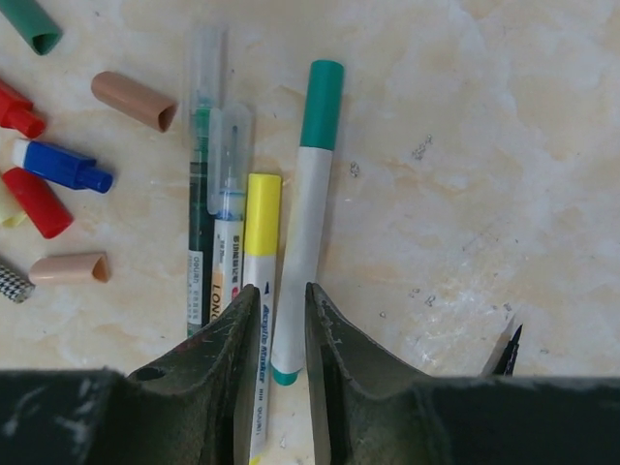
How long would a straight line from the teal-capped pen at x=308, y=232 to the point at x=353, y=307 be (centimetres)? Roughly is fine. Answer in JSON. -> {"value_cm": 4}
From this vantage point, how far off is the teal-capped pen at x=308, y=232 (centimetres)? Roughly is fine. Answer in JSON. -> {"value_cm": 16}
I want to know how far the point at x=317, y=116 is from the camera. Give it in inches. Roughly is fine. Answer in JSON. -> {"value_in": 6}
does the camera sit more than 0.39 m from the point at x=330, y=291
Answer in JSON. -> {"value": false}
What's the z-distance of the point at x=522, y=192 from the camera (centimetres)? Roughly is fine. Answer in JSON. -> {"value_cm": 15}
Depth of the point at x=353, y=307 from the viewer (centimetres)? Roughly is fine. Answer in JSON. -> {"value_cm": 17}
